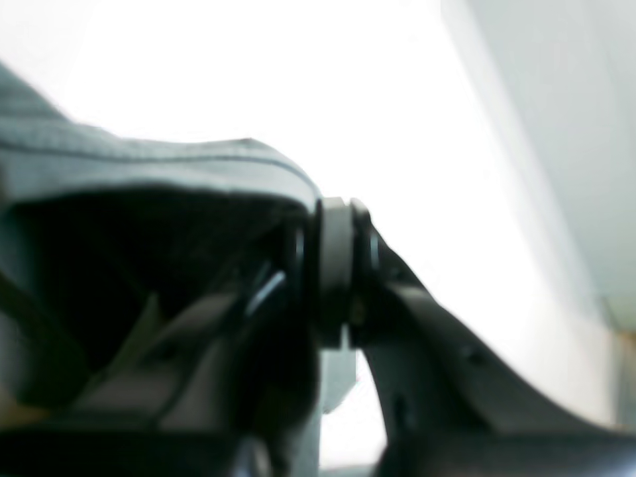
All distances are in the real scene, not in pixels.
distance between point (x=130, y=77) and point (x=205, y=63) ... 0.047 m
point (x=20, y=325) depth estimate ... 0.144 m
closer one (point (x=130, y=77), point (x=427, y=207)) ... point (x=130, y=77)
point (x=582, y=363) depth ... 0.513 m
